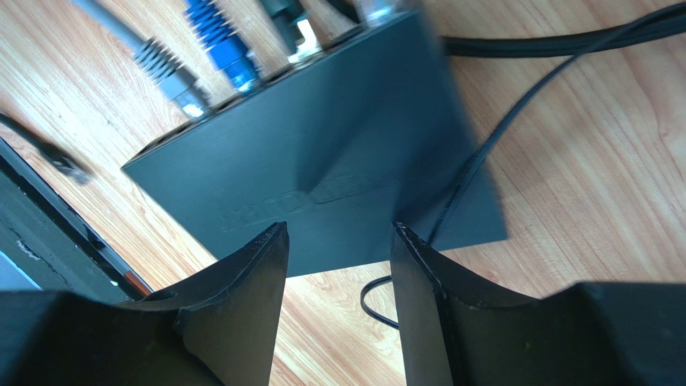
If the gripper swept sideways toward the blue plug, which of its sides, left or right, would the gripper reach last, as seen from the camera?
1) left 2) right
1
Which of the thin black power lead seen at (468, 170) or the blue plug leaves more empty space between itself and the bottom of the image?
1) the thin black power lead 2) the blue plug
2
To decrease the gap between the thin black power lead and the blue plug by moving only the thin black power lead, do I sweep it right or left in the image?
1) left 2) right
1
Measuring the thin black power lead's sideways offset from the gripper along the camera's left-to-right axis, is it positive or negative?
1) positive 2) negative
1
